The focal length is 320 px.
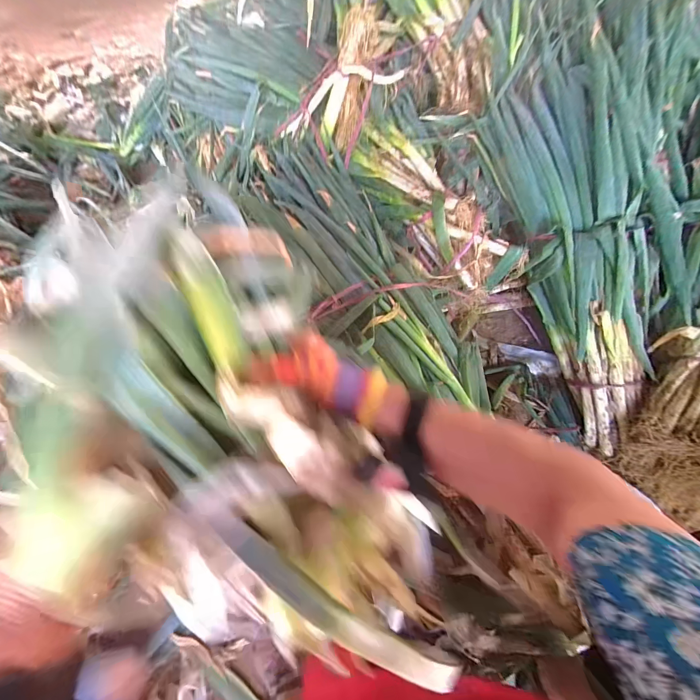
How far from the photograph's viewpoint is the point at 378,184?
29.14 inches

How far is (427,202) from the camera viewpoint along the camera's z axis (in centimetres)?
69.4

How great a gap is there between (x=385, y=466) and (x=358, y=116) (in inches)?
30.93

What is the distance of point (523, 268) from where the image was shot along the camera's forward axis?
69.6 centimetres

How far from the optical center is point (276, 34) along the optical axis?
2.745ft

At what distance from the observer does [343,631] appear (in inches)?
9.80

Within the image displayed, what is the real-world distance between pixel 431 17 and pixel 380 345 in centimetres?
84.5

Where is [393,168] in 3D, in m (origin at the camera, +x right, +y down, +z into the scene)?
(0.101, -0.417, 0.735)

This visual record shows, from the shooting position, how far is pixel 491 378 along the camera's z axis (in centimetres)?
83.0

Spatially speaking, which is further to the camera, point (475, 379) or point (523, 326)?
point (523, 326)

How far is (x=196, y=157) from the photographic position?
3.747 ft

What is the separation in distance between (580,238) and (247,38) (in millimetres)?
948

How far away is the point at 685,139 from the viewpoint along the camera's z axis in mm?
733

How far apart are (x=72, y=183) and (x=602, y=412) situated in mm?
1959

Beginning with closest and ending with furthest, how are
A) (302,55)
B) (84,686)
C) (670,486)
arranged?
1. (84,686)
2. (670,486)
3. (302,55)

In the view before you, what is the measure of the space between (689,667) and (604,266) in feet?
2.221

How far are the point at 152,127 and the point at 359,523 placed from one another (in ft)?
5.315

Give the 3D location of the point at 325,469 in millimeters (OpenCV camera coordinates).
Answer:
(-20, 98, 261)

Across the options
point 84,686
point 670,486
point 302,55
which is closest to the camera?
point 84,686

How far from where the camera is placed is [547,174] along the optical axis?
683mm

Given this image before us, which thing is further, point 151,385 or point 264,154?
point 264,154

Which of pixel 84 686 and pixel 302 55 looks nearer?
pixel 84 686

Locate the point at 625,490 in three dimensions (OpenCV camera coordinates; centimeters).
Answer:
(19.3, 9.8, 22.3)
